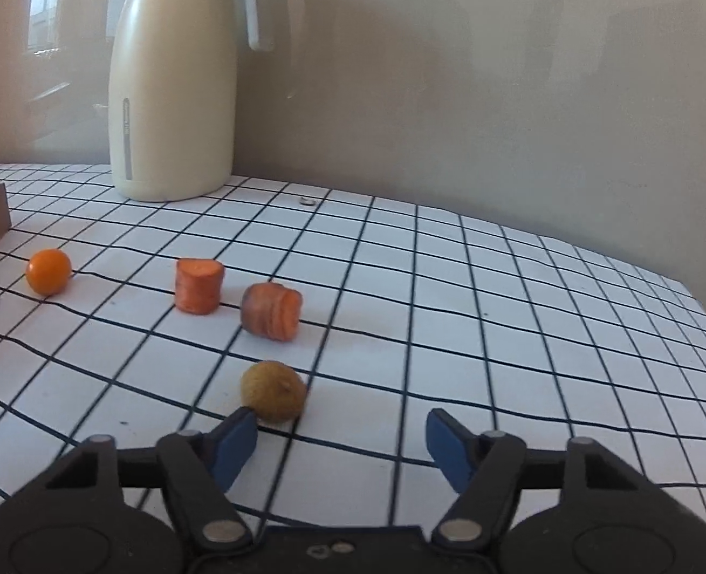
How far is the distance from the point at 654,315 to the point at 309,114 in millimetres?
424

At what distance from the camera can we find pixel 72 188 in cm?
37.8

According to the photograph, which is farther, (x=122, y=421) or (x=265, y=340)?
(x=265, y=340)

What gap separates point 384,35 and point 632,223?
0.366m

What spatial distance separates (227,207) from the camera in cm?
36.1

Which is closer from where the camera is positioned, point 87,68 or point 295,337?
point 295,337

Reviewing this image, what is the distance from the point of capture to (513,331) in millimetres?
257

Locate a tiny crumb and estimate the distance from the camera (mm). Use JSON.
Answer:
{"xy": [308, 202], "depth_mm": 393}

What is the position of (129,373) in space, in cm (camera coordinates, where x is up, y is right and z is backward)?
(-4.2, -11.3, -17.7)

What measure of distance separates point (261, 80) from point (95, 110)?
261 millimetres

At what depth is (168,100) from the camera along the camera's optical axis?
1.005ft

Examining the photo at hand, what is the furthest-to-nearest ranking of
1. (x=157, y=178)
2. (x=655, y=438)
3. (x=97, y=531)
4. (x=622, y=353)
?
1. (x=157, y=178)
2. (x=622, y=353)
3. (x=655, y=438)
4. (x=97, y=531)

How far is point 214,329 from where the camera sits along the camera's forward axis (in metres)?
0.216

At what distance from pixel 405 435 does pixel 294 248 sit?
7.18 inches

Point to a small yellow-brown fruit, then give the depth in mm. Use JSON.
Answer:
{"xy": [274, 392], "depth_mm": 161}

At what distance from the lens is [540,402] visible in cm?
20.2

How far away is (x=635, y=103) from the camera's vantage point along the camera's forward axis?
0.344 meters

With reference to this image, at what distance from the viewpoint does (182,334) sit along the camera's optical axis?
0.209 metres

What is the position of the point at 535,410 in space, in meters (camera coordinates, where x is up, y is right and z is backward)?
(-0.065, 0.100, -0.196)
